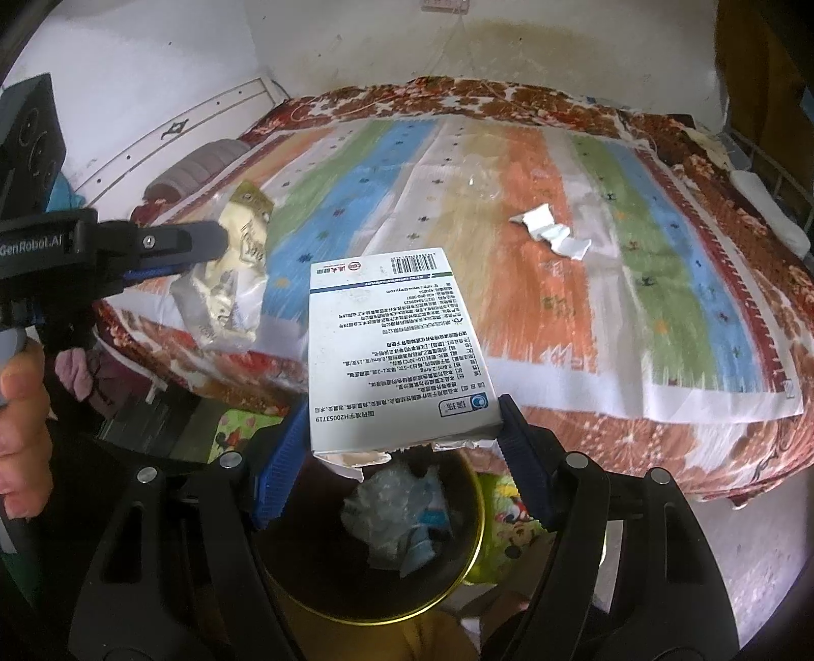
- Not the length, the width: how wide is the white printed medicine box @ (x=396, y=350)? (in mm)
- 68 millimeters
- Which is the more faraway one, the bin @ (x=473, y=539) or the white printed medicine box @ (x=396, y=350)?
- the bin
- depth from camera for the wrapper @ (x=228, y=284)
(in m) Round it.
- 0.12 meters
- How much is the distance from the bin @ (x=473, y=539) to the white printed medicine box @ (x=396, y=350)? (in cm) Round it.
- 23 centimeters
